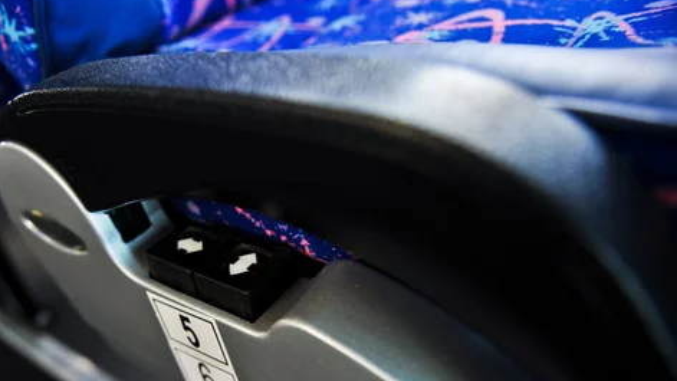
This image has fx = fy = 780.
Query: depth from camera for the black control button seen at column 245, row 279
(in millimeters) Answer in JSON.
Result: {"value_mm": 320}
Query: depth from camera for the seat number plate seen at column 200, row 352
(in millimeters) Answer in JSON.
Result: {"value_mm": 356}
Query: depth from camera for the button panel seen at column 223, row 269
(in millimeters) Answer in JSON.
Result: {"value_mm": 330}
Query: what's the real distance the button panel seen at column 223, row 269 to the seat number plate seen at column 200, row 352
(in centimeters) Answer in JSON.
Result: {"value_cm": 4.8}
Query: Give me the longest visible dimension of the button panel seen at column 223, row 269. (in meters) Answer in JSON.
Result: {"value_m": 0.062}
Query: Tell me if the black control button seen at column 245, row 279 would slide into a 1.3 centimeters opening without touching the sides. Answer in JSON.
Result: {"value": false}
